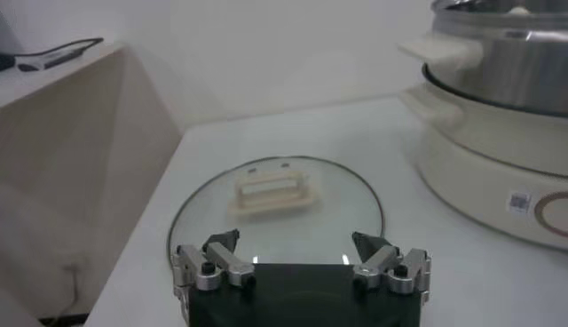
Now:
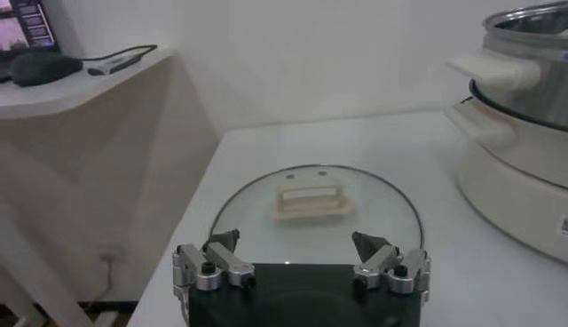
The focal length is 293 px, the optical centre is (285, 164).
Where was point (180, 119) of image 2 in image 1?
[137, 117]
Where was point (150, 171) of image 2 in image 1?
[109, 173]
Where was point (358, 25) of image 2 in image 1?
[314, 12]
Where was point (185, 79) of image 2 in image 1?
[138, 74]
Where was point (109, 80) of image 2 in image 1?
[45, 76]
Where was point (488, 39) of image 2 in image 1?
[436, 21]
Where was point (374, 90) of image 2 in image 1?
[336, 78]
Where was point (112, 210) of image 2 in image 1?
[70, 218]
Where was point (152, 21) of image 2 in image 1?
[95, 12]
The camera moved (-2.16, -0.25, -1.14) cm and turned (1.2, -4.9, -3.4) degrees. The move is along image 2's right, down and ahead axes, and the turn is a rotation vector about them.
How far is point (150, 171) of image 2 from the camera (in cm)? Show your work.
Match in image 1: (109, 173)
Lens distortion: small
Without the rotation = (109, 173) rotated by (-1.2, 4.9, 3.4) degrees = (141, 169)
Disparity in x = 141 - 150 = -9 px, too small to triangulate
Depth by eye ≈ 80.4 cm
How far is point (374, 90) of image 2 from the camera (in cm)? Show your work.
Match in image 1: (336, 78)
Lens distortion: small
Without the rotation = (336, 78) rotated by (-1.2, 4.9, 3.4) degrees = (367, 87)
Disparity in x = 367 - 374 = -7 px, too small to triangulate
Depth by eye ≈ 64.5 cm
